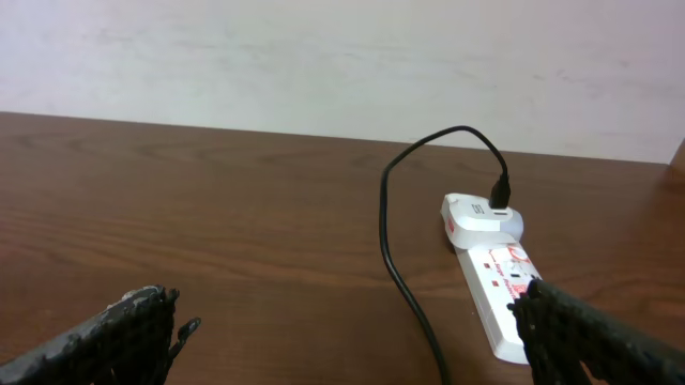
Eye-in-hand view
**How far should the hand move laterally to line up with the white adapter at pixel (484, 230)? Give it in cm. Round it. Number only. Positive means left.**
-14

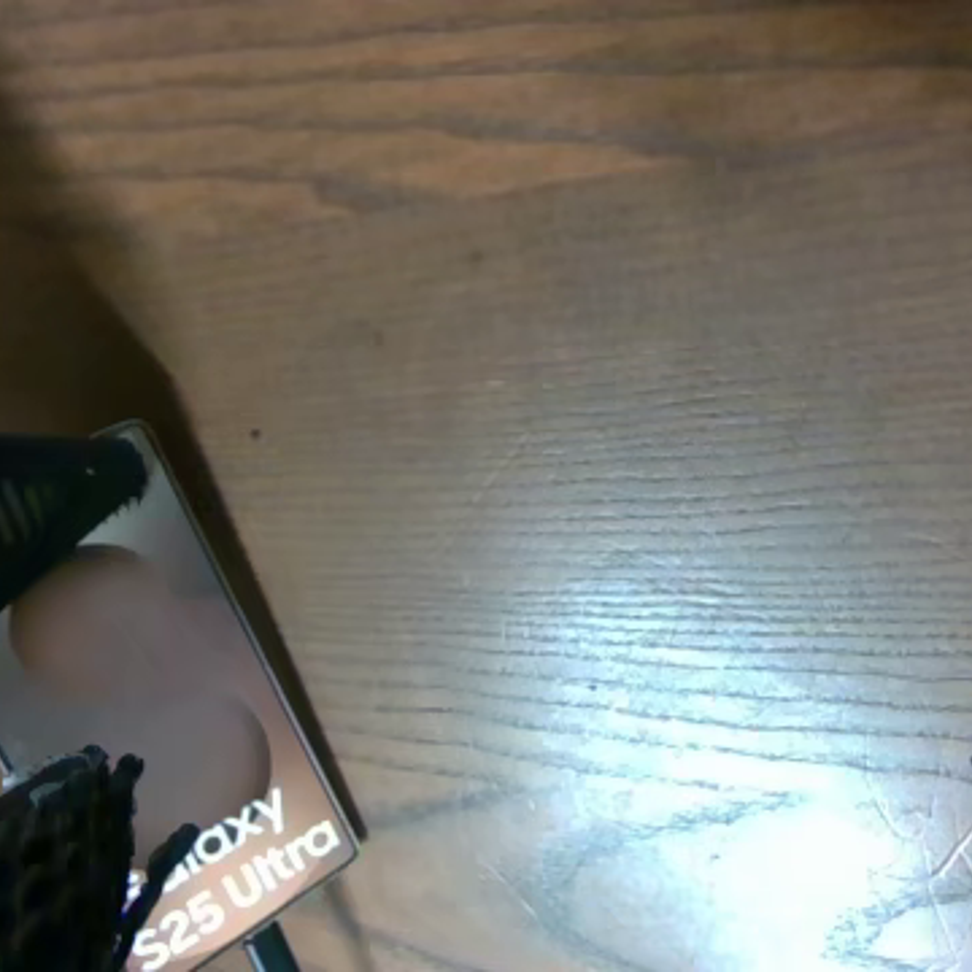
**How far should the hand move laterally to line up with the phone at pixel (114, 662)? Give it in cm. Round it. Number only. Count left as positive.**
+13

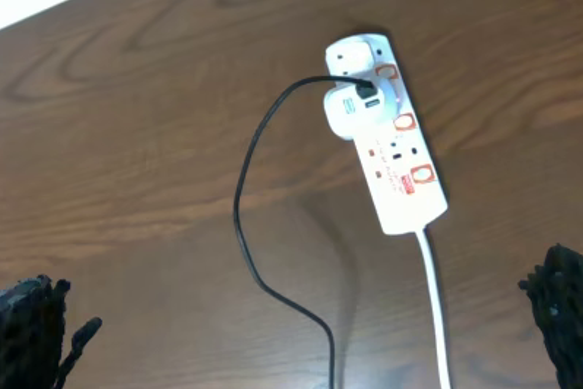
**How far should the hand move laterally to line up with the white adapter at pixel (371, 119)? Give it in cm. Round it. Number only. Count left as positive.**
-8

